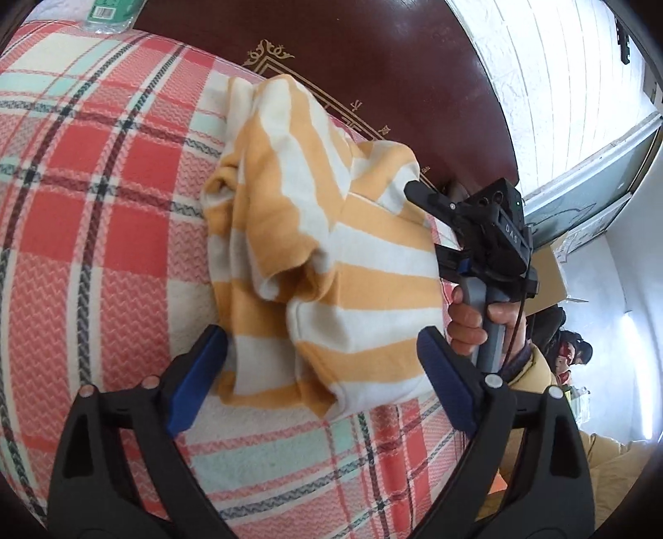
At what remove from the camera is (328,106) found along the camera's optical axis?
309 mm

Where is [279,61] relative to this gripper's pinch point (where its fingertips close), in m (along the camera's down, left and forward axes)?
(-0.277, 0.051, 0.103)

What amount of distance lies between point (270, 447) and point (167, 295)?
0.07 metres

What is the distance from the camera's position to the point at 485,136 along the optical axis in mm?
393

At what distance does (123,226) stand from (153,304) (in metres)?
0.03

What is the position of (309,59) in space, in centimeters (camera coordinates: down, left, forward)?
(-24.9, 1.6, 23.9)

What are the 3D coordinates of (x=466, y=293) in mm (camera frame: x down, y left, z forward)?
(23, -111, 173)

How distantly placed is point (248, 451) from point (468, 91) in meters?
0.49

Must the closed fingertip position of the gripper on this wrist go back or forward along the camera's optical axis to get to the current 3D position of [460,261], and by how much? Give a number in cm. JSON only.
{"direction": "forward", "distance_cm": 5.3}

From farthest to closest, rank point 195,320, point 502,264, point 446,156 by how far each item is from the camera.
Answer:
point 446,156 → point 502,264 → point 195,320

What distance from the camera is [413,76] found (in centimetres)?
27.6

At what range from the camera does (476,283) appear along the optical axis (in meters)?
0.18

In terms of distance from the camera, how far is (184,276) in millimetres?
86

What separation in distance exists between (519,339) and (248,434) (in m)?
0.23

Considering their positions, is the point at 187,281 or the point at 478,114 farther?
the point at 478,114

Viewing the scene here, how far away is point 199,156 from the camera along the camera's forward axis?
0.11 meters

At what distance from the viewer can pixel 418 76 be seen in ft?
0.91

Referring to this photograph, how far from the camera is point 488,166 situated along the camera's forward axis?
484 mm

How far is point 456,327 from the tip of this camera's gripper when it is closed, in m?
0.12

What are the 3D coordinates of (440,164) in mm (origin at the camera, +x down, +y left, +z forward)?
(-203, -244, 460)

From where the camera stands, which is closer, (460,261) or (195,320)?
(195,320)

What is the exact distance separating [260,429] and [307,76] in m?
0.35

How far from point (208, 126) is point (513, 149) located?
0.63 meters

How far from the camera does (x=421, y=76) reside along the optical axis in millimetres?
276

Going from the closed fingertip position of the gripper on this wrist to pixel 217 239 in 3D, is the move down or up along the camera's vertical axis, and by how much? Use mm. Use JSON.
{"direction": "up", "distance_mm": 45}

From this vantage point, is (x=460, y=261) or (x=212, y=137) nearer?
(x=212, y=137)

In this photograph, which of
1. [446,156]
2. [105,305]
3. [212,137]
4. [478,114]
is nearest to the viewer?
[105,305]
